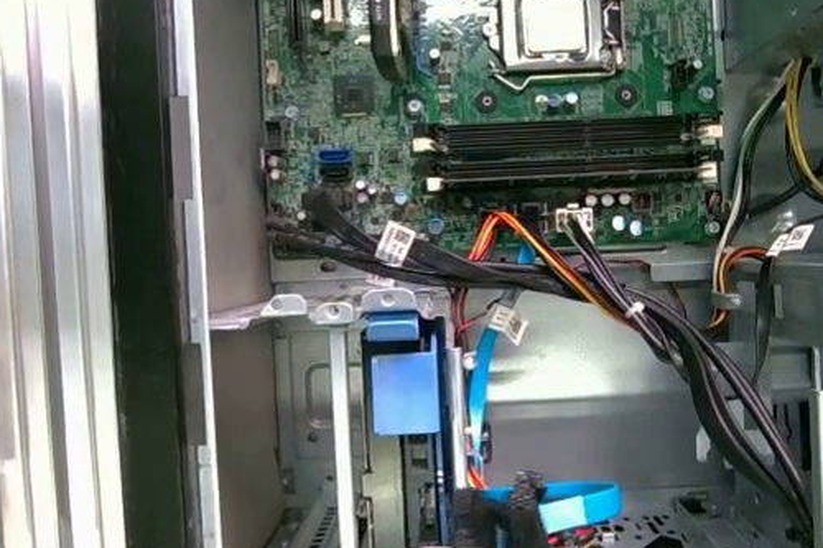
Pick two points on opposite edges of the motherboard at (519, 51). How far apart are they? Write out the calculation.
Actual size ≈ 24.2 cm
Opposite edges: (264, 57), (713, 47)
Apparent size = sqrt((713 - 264)^2 + (57 - 47)^2) = 449 px
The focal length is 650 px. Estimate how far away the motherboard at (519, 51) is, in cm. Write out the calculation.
Distance = focal length * actual size / apparent size = 650 * 24.2 / 449 = 35.0 cm
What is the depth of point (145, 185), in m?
0.193
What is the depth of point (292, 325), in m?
0.365
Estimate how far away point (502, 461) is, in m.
0.370
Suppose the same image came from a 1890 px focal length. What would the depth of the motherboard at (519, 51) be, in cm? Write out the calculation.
Distance = focal length * actual size / apparent size = 1890 * 24.2 / 449 = 101.9 cm
